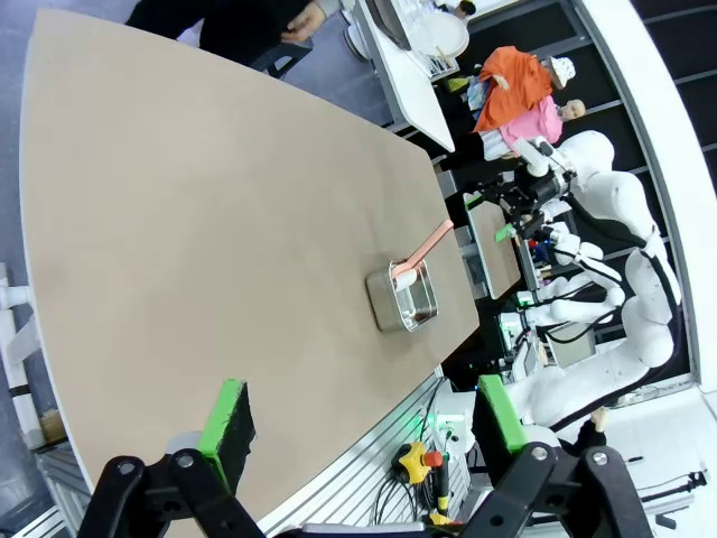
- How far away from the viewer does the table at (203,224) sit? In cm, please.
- It's about 43.4cm away.
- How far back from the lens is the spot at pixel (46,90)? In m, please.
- Around 0.283m.
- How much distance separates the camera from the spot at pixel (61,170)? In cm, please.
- Roughly 29.4cm.
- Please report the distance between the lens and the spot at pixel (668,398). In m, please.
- The spot at pixel (668,398) sits about 3.424m away.
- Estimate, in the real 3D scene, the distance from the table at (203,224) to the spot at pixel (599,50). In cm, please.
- About 463.2cm.
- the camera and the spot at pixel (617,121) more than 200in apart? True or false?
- False
